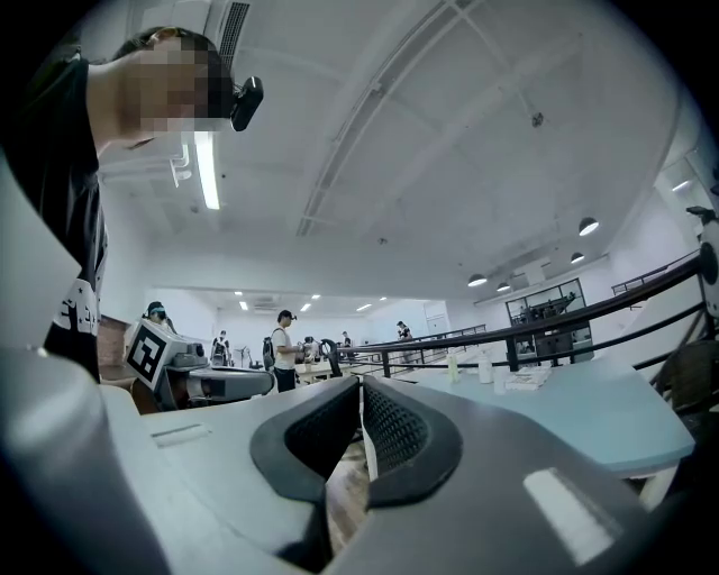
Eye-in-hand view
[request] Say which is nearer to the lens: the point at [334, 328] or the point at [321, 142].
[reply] point at [321, 142]
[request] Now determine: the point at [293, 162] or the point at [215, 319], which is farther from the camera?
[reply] point at [215, 319]
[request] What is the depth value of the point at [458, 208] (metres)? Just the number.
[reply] 3.30
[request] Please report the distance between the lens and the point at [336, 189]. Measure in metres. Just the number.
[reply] 2.69
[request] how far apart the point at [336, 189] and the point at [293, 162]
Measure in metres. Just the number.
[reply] 0.89
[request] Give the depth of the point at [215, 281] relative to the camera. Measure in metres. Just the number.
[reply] 2.64
